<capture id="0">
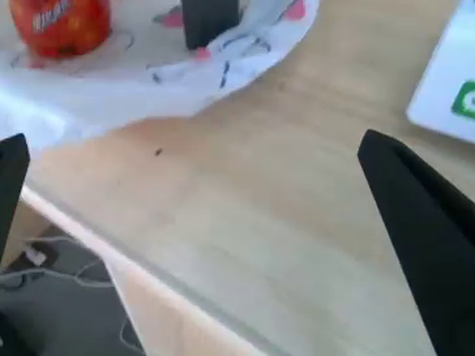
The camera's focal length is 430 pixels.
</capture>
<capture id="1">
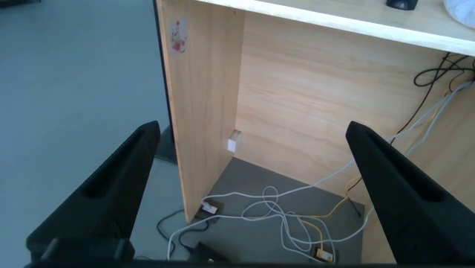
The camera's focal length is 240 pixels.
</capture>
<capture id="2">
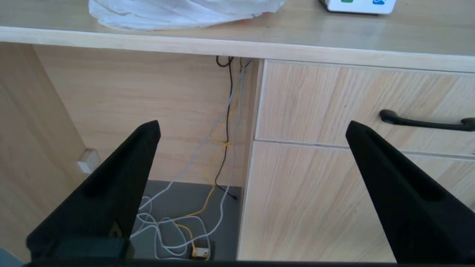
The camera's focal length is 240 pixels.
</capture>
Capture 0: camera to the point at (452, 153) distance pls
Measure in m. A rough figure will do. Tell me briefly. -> The depth is 0.22 m.
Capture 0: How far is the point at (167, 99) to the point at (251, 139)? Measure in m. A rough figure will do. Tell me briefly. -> Just about 0.05 m.
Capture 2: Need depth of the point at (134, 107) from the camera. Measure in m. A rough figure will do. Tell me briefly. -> Around 1.02 m.
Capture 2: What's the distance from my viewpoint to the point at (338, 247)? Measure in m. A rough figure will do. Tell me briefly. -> I'd estimate 0.62 m.
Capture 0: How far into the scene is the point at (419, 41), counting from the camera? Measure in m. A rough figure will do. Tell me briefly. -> The point at (419, 41) sits about 0.26 m away.
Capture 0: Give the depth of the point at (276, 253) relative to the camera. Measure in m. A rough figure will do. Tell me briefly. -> The point at (276, 253) sits about 0.19 m away.
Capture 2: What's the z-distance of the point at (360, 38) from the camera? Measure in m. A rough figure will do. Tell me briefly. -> The point at (360, 38) sits about 0.25 m away.
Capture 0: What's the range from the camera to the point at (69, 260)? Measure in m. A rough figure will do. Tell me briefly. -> Looks like 1.25 m.
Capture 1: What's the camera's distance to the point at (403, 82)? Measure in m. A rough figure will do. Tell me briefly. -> Maybe 0.89 m.
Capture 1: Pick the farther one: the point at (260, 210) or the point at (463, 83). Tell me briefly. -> The point at (260, 210).
